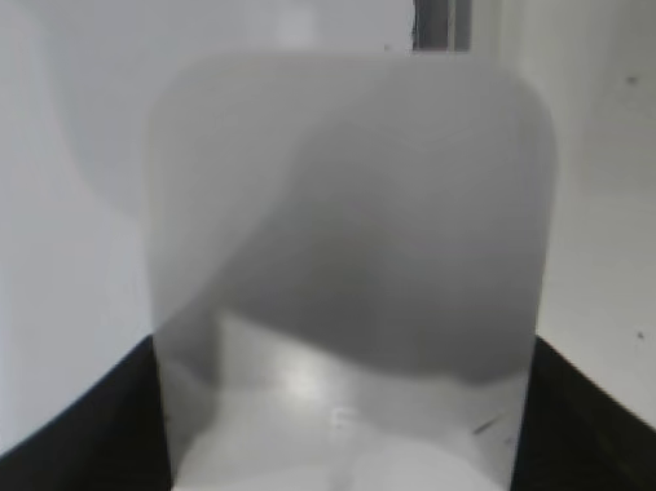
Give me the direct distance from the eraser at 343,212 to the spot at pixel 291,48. 13 centimeters
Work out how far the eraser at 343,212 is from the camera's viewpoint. 9 centimeters
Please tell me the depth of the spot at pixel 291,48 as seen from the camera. 21 centimeters
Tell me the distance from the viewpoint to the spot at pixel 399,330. 10 centimeters
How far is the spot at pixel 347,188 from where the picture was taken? 9 centimeters
